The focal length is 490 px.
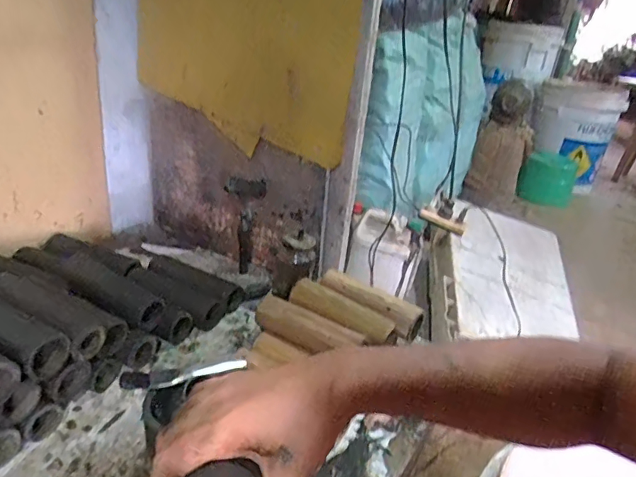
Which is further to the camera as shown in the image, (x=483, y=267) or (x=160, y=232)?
(x=483, y=267)

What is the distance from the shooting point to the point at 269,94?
2.746 ft

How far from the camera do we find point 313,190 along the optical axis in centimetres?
85.9

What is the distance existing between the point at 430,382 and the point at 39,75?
0.791 meters

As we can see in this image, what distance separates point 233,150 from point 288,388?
2.144ft

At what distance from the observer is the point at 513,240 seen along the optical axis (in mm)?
1298

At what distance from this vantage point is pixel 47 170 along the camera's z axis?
0.871m

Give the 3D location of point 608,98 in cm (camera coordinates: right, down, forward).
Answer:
(147.7, -71.2, 248.1)

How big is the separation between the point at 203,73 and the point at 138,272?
0.379 m

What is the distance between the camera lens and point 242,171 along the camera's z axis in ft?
2.954

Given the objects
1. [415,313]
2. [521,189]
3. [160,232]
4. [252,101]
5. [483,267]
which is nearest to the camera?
[415,313]

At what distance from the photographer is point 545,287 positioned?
4.195 feet

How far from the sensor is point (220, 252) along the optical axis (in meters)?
1.016

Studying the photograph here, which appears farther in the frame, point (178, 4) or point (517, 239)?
point (517, 239)

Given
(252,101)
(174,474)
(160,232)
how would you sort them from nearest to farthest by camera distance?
1. (174,474)
2. (252,101)
3. (160,232)

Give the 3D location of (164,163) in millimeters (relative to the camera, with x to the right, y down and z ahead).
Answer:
(-327, -159, 1038)

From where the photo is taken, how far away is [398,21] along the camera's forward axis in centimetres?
92.9

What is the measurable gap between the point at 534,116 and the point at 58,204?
6.177 ft

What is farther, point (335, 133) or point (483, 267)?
point (483, 267)

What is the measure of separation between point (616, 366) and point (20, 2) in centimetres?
87.3

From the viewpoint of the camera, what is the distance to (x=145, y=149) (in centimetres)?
103.7

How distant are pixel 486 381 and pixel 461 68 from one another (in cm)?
148.0

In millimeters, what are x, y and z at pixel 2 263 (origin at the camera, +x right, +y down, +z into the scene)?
(-529, 42, 818)
